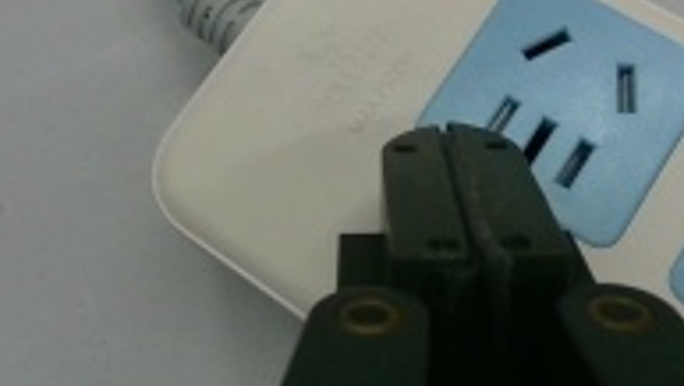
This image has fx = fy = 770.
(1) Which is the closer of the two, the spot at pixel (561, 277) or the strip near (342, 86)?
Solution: The spot at pixel (561, 277)
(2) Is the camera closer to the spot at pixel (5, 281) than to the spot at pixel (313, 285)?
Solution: No
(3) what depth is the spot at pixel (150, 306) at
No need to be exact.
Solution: 0.15 metres
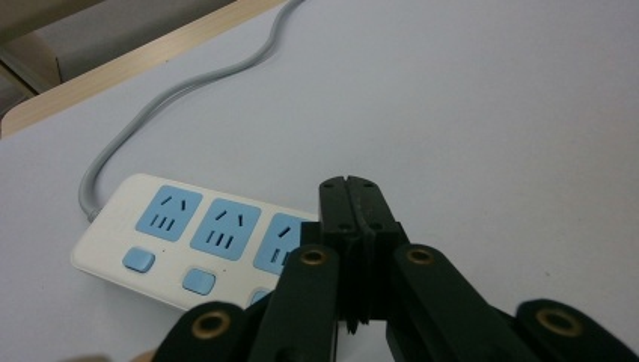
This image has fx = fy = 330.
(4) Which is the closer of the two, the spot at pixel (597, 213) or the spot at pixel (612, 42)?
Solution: The spot at pixel (597, 213)
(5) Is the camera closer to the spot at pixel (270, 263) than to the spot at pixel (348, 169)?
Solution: Yes
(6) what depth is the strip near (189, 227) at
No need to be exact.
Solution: 0.19 metres
